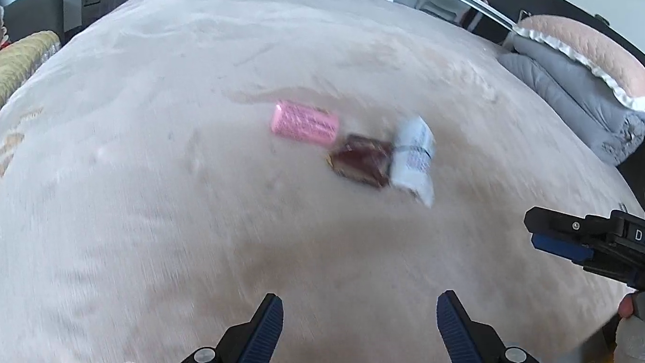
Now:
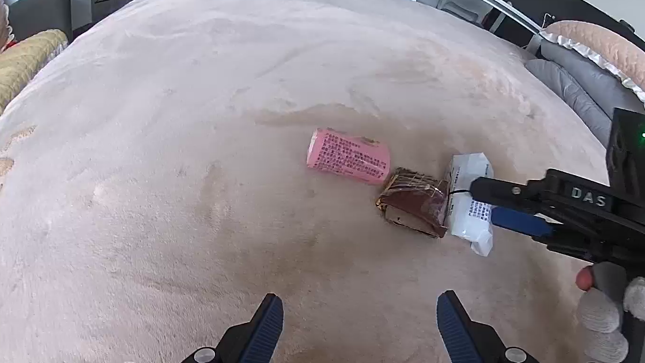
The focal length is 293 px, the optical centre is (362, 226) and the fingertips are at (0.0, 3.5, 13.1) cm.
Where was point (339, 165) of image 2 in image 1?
[296, 129]
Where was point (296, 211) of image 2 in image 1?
[260, 164]
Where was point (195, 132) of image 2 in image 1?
[182, 108]
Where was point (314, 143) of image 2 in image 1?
[276, 113]
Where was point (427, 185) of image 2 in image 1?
[371, 146]
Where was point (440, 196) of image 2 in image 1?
[383, 153]
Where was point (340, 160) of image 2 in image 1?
[297, 125]
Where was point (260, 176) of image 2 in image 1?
[233, 139]
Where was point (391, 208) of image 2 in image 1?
[339, 162]
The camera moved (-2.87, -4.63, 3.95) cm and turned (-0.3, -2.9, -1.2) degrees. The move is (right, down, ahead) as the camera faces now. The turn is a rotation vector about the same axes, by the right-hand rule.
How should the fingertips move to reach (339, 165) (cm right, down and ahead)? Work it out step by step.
Match in image 1: (296, 129)
Lens distortion: too large to triangulate
Depth by eye ≈ 21.7 cm
Right of the camera = (x - centre x) * depth / focal length = (339 - 362) * 21.7 / 293 = -1.7 cm
Down from the camera = (y - centre y) * depth / focal length = (165 - 226) * 21.7 / 293 = -4.5 cm
Offset = (right, down, depth) - fingertips = (-1.7, -4.5, 21.7) - (0.0, 3.5, 13.1) = (-1.7, -8.0, 8.6) cm
Between the fingers? no
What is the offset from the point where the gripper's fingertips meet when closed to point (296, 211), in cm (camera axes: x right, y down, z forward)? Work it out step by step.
Match in image 1: (260, 164)
Lens distortion: too large to triangulate
Depth by eye ≈ 20.3 cm
Right of the camera = (x - centre x) * depth / focal length = (296 - 362) * 20.3 / 293 = -4.6 cm
Down from the camera = (y - centre y) * depth / focal length = (211 - 226) * 20.3 / 293 = -1.0 cm
Offset = (right, down, depth) - fingertips = (-4.6, -1.0, 20.3) - (0.0, 3.5, 13.1) = (-4.6, -4.5, 7.2) cm
Between the fingers? no
